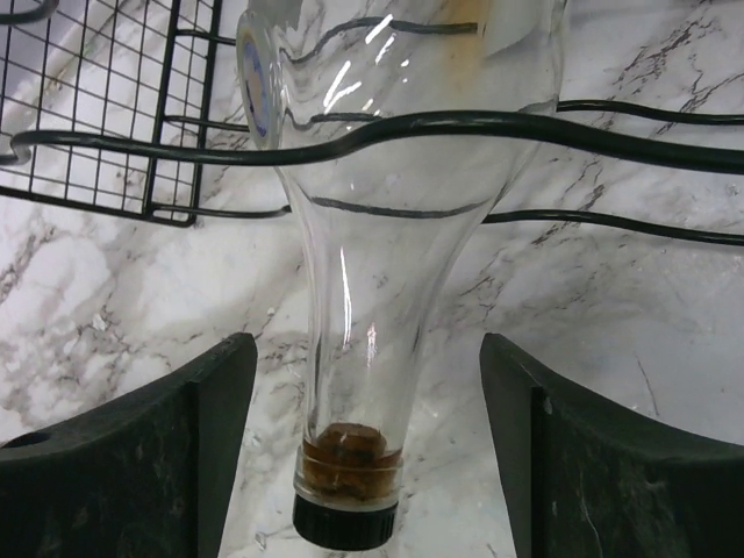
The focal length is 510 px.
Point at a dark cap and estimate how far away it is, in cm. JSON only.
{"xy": [338, 529], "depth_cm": 12.8}
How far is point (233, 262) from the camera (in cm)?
24.2
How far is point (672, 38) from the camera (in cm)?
16.4
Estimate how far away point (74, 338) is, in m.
0.290
